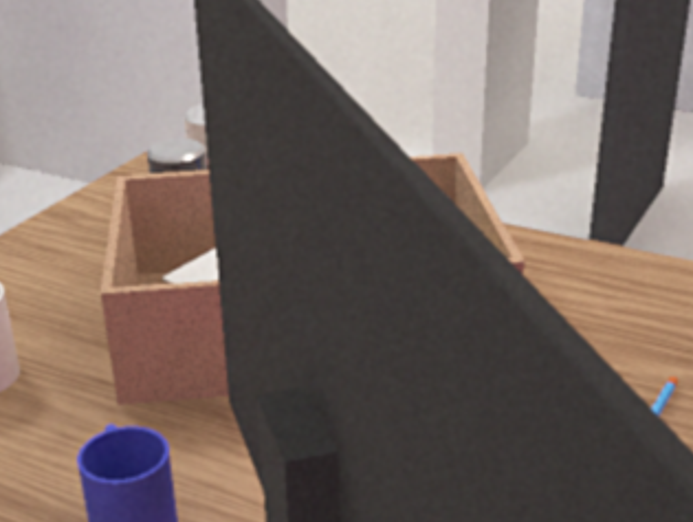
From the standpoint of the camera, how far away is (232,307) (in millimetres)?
734

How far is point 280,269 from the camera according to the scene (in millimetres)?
554

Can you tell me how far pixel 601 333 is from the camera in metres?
1.10

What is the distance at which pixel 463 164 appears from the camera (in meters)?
1.18

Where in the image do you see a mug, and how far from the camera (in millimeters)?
[130, 505], 788 millimeters

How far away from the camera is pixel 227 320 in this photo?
0.76 metres

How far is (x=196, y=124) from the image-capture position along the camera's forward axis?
1.35 meters

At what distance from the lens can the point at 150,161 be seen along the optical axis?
4.022 feet

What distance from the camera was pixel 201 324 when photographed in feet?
3.19

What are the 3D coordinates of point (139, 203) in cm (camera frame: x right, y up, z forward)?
(-22.7, 6.3, 118.2)
